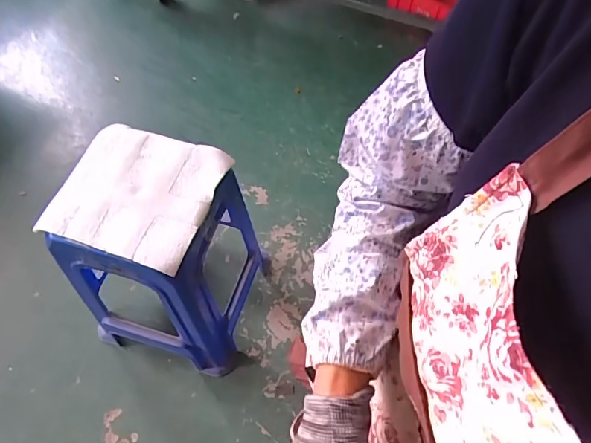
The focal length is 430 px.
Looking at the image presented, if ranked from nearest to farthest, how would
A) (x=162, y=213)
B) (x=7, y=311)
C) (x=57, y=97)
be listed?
(x=162, y=213), (x=7, y=311), (x=57, y=97)

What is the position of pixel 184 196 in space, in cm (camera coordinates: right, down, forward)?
(-22.0, -5.0, 85.8)

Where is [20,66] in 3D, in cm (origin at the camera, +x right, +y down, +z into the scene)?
(-114.6, -64.7, 179.3)

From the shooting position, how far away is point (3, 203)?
4.935 ft

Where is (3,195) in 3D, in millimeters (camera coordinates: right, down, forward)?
(-1033, -93, 1521)

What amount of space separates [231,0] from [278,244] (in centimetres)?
135.9

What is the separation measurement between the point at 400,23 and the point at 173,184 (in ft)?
6.492

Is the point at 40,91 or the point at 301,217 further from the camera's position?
the point at 40,91

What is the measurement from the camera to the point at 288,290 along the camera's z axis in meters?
1.366

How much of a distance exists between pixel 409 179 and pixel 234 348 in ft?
3.419

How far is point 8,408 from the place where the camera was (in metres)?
1.141

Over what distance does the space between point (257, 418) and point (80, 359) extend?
20.98 inches

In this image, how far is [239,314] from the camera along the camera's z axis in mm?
1287

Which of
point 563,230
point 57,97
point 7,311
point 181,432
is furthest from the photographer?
point 57,97

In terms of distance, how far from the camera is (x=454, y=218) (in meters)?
0.235

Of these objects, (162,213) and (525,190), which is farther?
(162,213)

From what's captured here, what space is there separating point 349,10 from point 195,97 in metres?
0.990

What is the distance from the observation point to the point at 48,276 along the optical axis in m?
1.362

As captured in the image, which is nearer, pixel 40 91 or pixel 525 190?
pixel 525 190

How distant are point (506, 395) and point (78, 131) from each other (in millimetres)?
1819

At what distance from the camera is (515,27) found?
203mm

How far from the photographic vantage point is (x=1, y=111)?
1.736 metres

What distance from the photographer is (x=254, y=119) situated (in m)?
1.752
